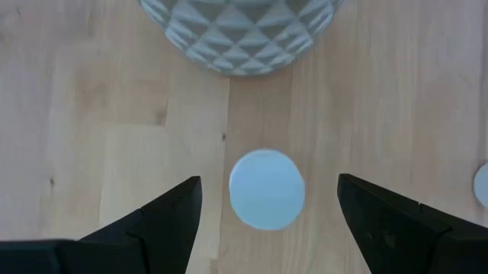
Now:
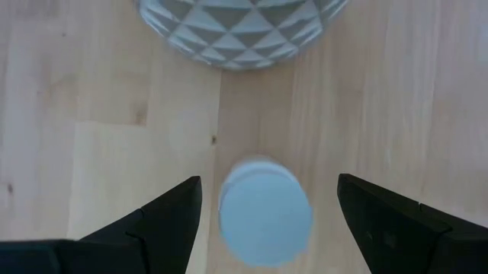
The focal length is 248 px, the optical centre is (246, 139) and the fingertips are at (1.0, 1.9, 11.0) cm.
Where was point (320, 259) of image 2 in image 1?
[320, 245]
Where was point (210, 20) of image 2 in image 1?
[221, 36]
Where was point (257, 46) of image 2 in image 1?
[258, 56]
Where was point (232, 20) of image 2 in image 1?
[238, 36]
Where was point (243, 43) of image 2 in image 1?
[247, 53]
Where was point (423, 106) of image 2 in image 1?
[407, 105]
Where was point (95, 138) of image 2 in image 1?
[123, 138]
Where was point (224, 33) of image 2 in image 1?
[232, 46]
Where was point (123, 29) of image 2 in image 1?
[147, 44]
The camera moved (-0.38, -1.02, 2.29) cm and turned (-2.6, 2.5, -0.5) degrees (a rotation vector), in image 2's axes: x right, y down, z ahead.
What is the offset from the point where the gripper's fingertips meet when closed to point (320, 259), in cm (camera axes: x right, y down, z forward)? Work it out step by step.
In image 1: (320, 245)
Lens distortion: small
Without the rotation = (320, 245) rotated by (2.6, -2.5, 0.5) degrees = (306, 231)
Shift in y = 231 − 259 = -28 px
Pixels from centre = 231 − 139 = 92 px
Depth = (focal length × move down − pixels from centre × move ahead) / shift = (248 × (-1.02) − 92 × 2.29) / (-28) = (-252.96 − 210.68) / (-28) = -463.64 / (-28) = 16.6 cm
Right of the camera = (x − centre x) × depth / focal length = (320 − 246) × 16.6 / 248 = 5.0 cm
Down from the camera = (y − centre y) × depth / focal length = (259 − 139) × 16.6 / 248 = 8.0 cm
Offset = (right, down, depth) − fingertips = (5.0, 8.0, 16.6) − (1.0, 1.9, 11.0) = (4.0, 6.1, 5.6) cm
Would closing now pinch that exact spot? no
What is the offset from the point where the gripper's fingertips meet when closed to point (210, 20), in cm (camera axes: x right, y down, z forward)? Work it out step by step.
In image 1: (221, 36)
Lens distortion: small
Without the rotation = (221, 36) rotated by (2.6, -2.5, 0.5) degrees = (210, 22)
Shift in y = 22 − 20 = 2 px, too small to triangulate
Depth by eye ≈ 9.3 cm
Right of the camera = (x − centre x) × depth / focal length = (210 − 246) × 9.3 / 248 = -1.4 cm
Down from the camera = (y − centre y) × depth / focal length = (20 − 139) × 9.3 / 248 = -4.5 cm
Offset = (right, down, depth) − fingertips = (-1.4, -4.5, 9.3) − (1.0, 1.9, 11.0) = (-2.4, -6.4, -1.7) cm
Would closing now pinch that exact spot? no
